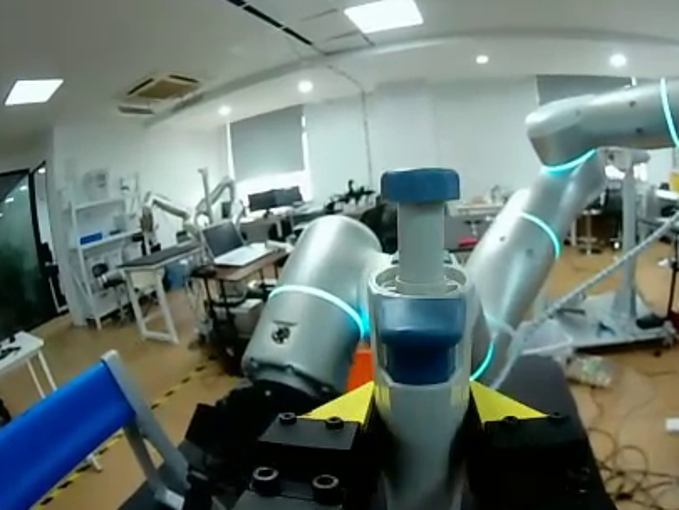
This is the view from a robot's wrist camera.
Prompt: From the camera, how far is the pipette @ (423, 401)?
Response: 0.1 m

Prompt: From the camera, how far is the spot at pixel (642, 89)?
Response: 0.3 m

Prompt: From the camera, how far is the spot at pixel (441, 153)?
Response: 4.8 m

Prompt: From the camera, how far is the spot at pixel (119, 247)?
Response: 4.2 m

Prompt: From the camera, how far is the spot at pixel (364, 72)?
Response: 4.1 m

